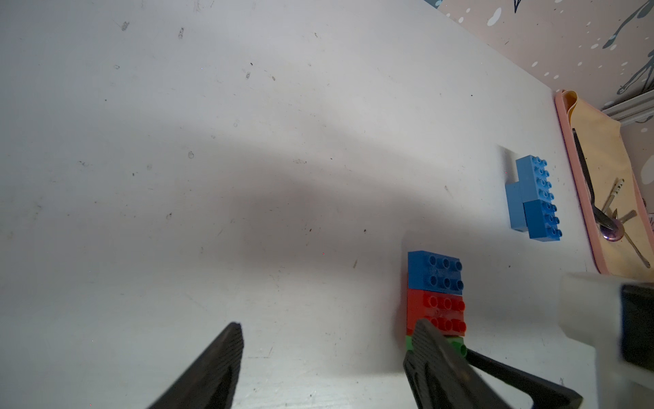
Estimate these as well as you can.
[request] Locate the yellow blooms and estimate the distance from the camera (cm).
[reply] I don't see the yellow blooms anywhere in the frame.
